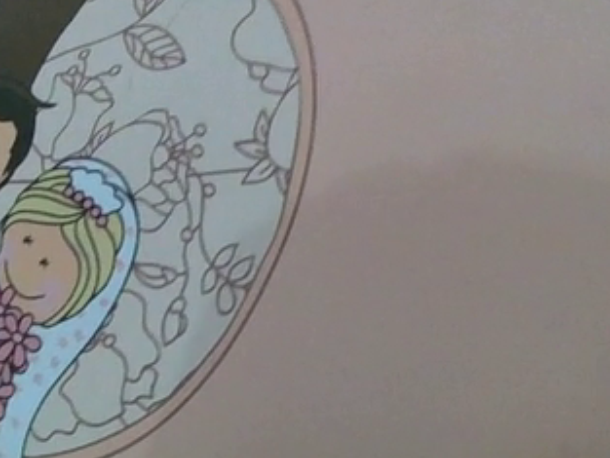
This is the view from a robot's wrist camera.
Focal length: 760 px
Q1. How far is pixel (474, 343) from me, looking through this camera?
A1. 0.192 m

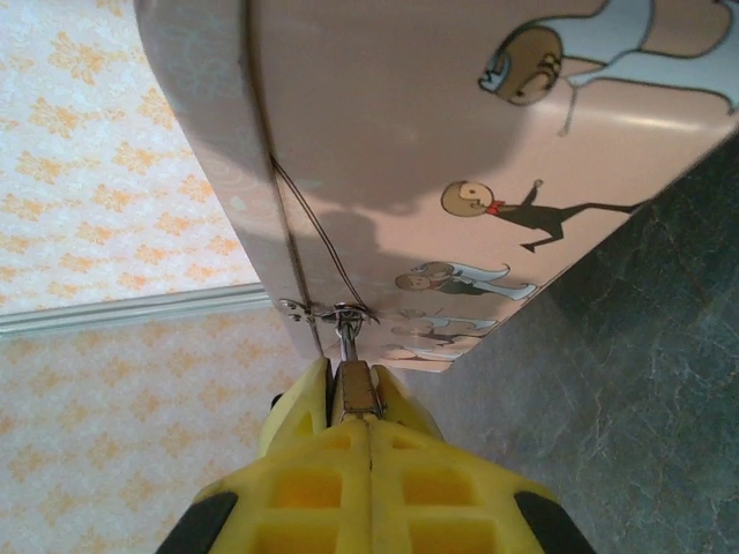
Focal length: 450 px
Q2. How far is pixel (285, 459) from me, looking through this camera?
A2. 0.074 m

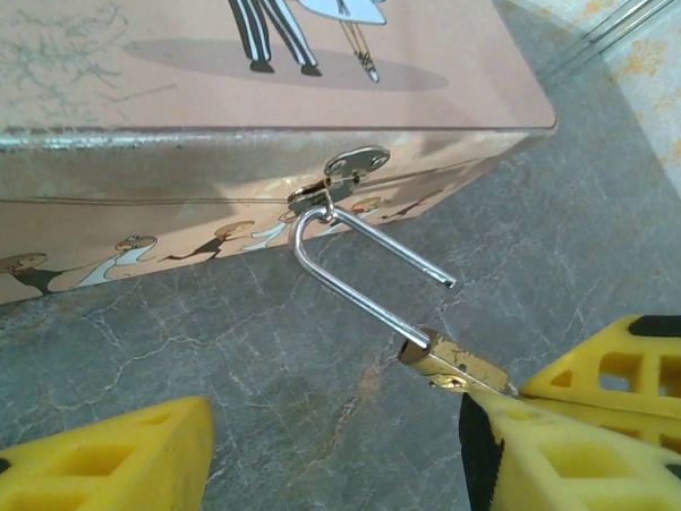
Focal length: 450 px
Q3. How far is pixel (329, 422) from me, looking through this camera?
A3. 0.173 m

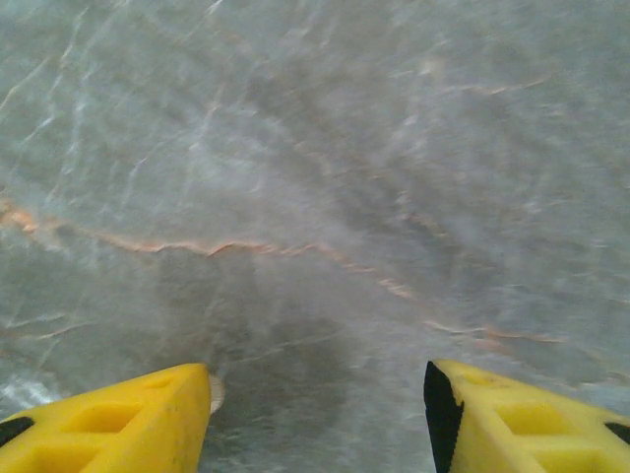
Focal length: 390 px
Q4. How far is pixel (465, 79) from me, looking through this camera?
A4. 0.154 m

